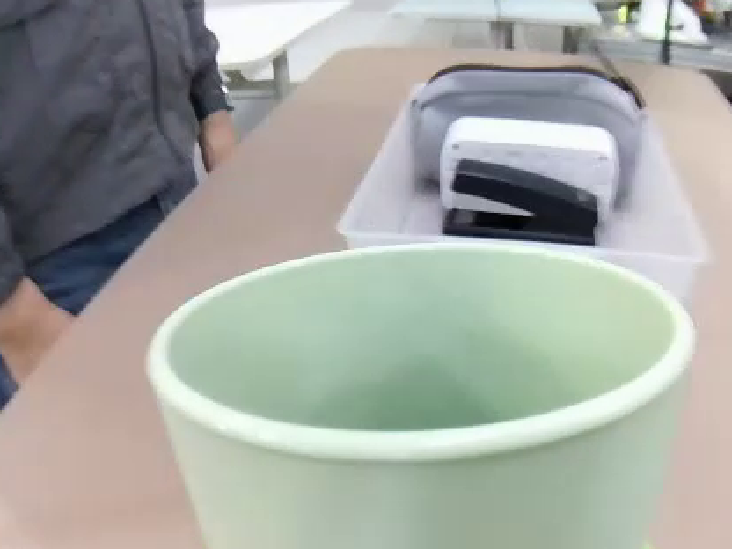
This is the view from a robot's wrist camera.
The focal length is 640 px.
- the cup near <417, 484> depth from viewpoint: 61 millimetres.
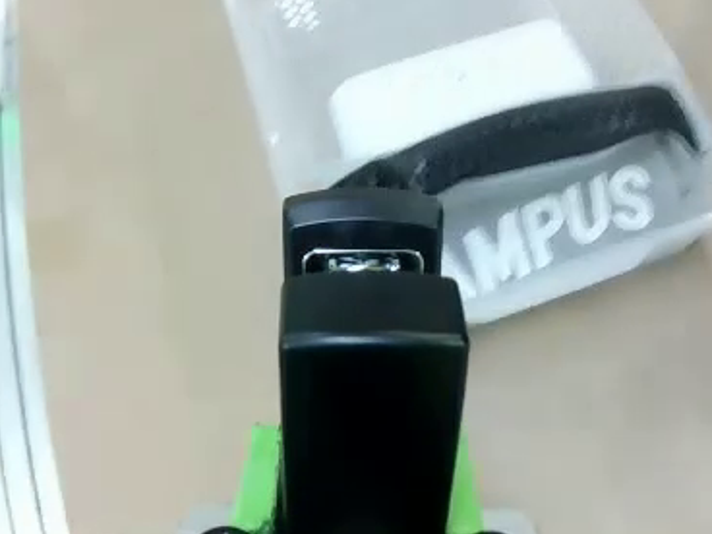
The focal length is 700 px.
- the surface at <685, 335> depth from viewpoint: 352 millimetres.
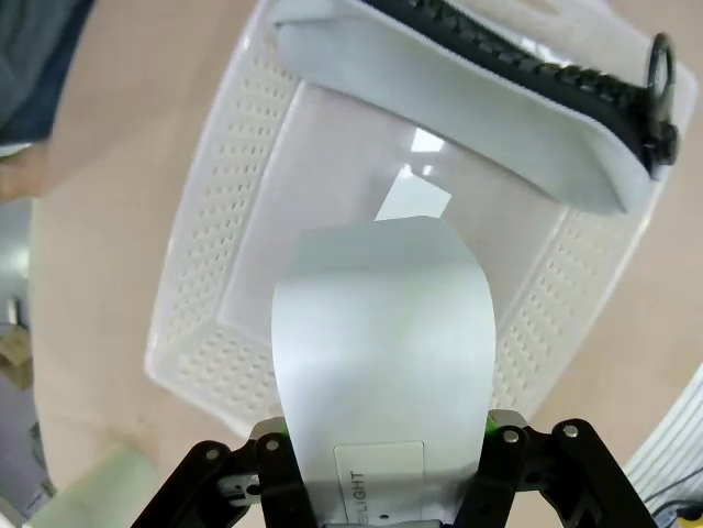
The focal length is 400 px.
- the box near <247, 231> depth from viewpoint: 267 millimetres.
